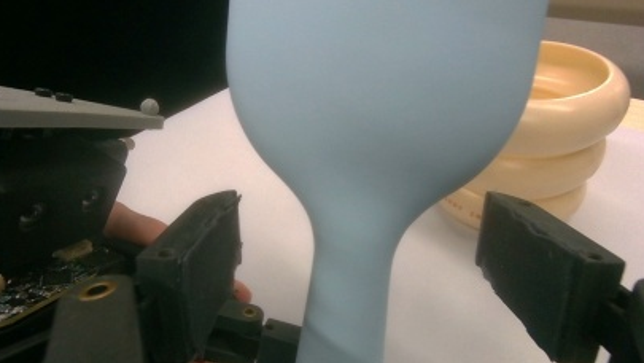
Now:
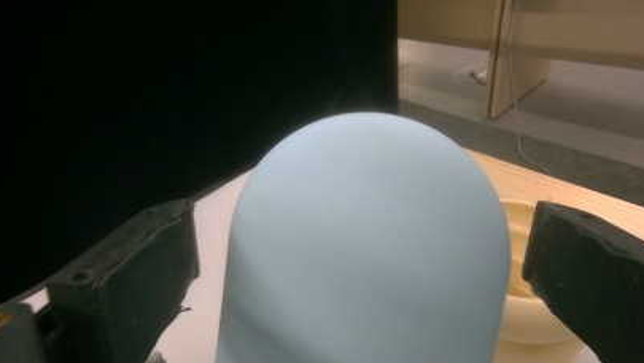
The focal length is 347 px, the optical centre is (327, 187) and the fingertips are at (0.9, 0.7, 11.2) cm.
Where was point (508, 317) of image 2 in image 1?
[524, 127]
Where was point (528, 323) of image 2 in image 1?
[543, 133]
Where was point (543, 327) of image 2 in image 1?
[558, 135]
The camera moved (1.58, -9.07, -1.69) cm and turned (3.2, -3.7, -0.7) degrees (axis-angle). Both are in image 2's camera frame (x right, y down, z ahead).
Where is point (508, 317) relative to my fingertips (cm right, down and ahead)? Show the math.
Same point in image 1: (524, 127)
Lens distortion: small
Without the rotation = (524, 127) rotated by (-3.2, 3.7, 0.7) degrees = (554, 147)
Shift in y = 147 - 317 = -170 px
Pixels from centre = 147 - 187 = -40 px
Depth = (focal length * move down - pixels from centre * move ahead) / shift = (347 * (-9.07) - (-40) * (-1.69)) / (-170) = (-3147.29 - 67.6) / (-170) = -3214.89 / (-170) = 18.9 cm
Right of the camera = (x - centre x) * depth / focal length = (508 - 327) * 18.9 / 347 = 9.9 cm
Down from the camera = (y - centre y) * depth / focal length = (317 - 187) * 18.9 / 347 = 7.1 cm
Offset = (right, down, depth) - fingertips = (9.9, 7.1, 18.9) - (0.9, 0.7, 11.2) = (9.0, 6.4, 7.7) cm
Is that point where the fingertips would close? no
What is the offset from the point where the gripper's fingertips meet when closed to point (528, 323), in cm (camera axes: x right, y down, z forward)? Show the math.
Same point in image 1: (543, 133)
Lens distortion: small
Without the rotation = (543, 133) rotated by (-3.2, 3.7, 0.7) degrees = (574, 154)
Shift in y = 154 - 323 = -169 px
Pixels from centre = 154 - 187 = -33 px
Depth = (focal length * move down - pixels from centre * move ahead) / shift = (347 * (-9.07) - (-33) * (-1.69)) / (-169) = (-3147.29 - 55.77) / (-169) = -3203.06 / (-169) = 19.0 cm
Right of the camera ≈ 11.2 cm
Down from the camera ≈ 7.5 cm
Offset = (right, down, depth) - fingertips = (11.2, 7.5, 19.0) - (0.9, 0.7, 11.2) = (10.3, 6.8, 7.8) cm
Is that point where the fingertips would close? no
